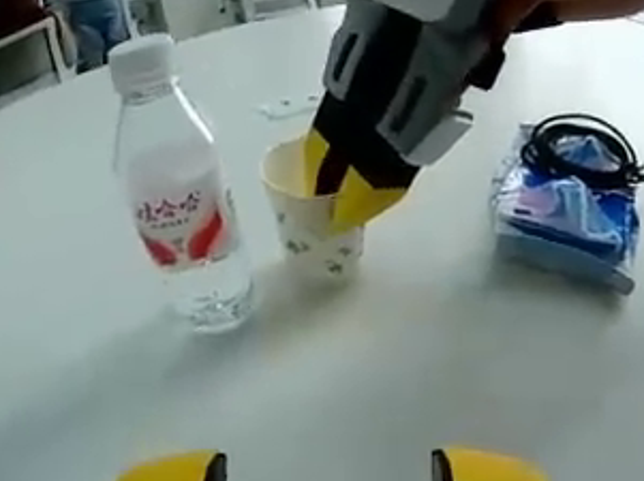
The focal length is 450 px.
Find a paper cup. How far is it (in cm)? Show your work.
Pixel: (319, 255)
Endpoints: (265, 158), (348, 277)
Size in pixels = √((348 − 265)² + (277 − 158)²) = 145 px
Physical size ≈ 9.1 cm
Distance = focal length × physical size ÷ size in pixels = 450 × 9.1 ÷ 145 = 28.2 cm
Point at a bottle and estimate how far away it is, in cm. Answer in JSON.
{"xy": [167, 163], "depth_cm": 19.3}
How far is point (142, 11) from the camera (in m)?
2.688
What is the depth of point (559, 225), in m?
0.277
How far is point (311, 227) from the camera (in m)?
0.253
